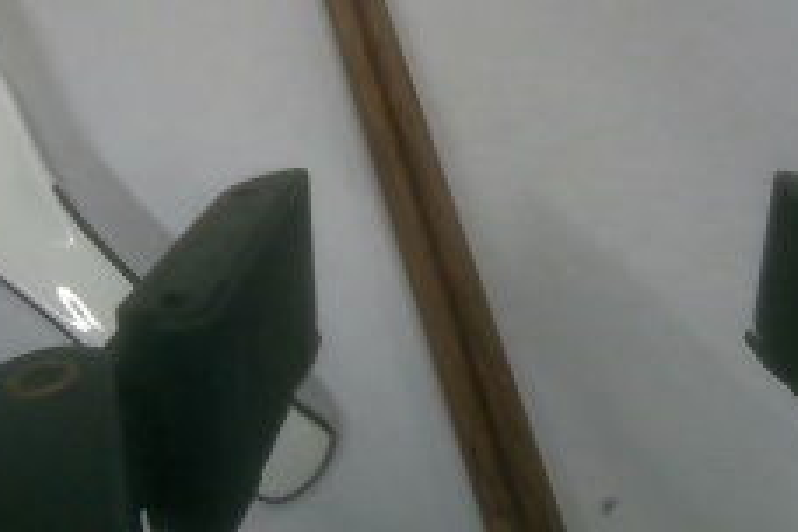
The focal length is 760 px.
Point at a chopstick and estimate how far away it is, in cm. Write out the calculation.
Location: (516, 512)
Edge pixels: (379, 178), (436, 159)
Size in the image = sqrt((436 - 379)^2 + (178 - 159)^2) = 60 px
Actual size: about 1.1 cm
Distance from the camera = focal length * actual size / size in the image = 760 * 1.1 / 60 = 13.9 cm
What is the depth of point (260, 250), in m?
0.081
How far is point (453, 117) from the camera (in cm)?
14.8
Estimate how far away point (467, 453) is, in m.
0.139
